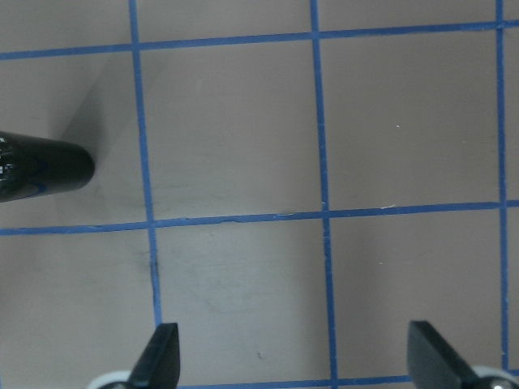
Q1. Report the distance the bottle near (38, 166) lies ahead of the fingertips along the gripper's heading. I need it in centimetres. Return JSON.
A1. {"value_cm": 23.0}

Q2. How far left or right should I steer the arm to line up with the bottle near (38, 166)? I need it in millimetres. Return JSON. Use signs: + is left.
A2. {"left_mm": 241}

